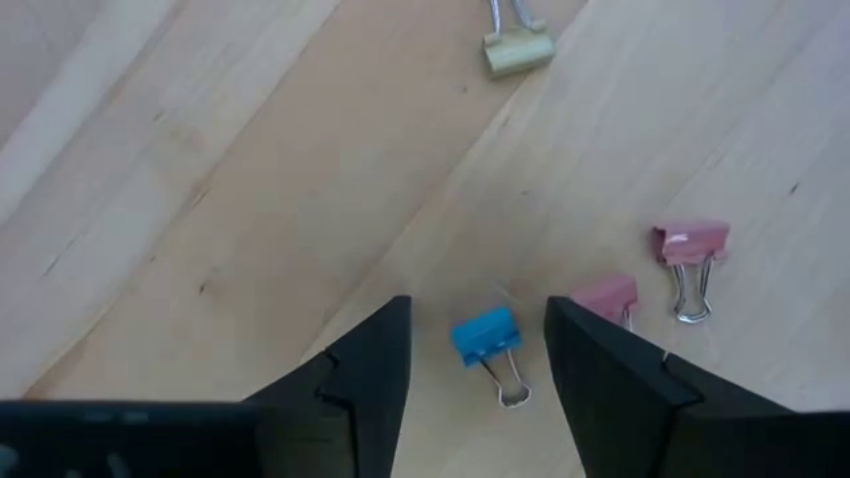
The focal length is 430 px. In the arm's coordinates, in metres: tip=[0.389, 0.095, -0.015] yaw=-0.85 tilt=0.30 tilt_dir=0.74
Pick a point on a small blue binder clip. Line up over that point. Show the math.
Small blue binder clip: pixel (485, 336)
Going straight down, the gripper lands at: (468, 318)
Gap right in the image ≈ 0.002 m
Gap up in the image ≈ -0.002 m
Image right, in the arm's axes = (cos(yaw), sin(yaw)) = (cos(-0.85), sin(-0.85)) = (0.660, -0.751)
Image up, in the arm's axes = (-sin(yaw), cos(yaw)) = (0.751, 0.660)
Move = gap right · image right + gap up · image up = 0.002 · (0.660, -0.751) + (-0.002) · (0.751, 0.660) = (0.000, -0.003) m
Goal = tip + move = (0.389, 0.095) + (0.000, -0.003) = (0.389, 0.092) m
Distance to move = √(0.000² + (-0.003)²) = 0.003 m
Already lined up (within 0.02 m)? 0.003 < 0.02, so yes
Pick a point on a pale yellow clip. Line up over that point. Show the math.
Pale yellow clip: pixel (517, 52)
Going straight down, the gripper lands at: (468, 318)
Gap right in the image ≈ 0.010 m
Gap up in the image ≈ 0.061 m
Image right, in the arm's axes = (cos(yaw), sin(yaw)) = (cos(-0.85), sin(-0.85)) = (0.660, -0.751)
Image up, in the arm's axes = (-sin(yaw), cos(yaw)) = (0.751, 0.660)
Move = gap right · image right + gap up · image up = 0.010 · (0.660, -0.751) + 0.061 · (0.751, 0.660) = (0.052, 0.033) m
Goal = tip + move = (0.389, 0.095) + (0.052, 0.033) = (0.441, 0.128) m
Distance to move = √(0.052² + 0.033²) = 0.062 m
Already lined up (within 0.02 m)? 0.062 ≥ 0.02, so no
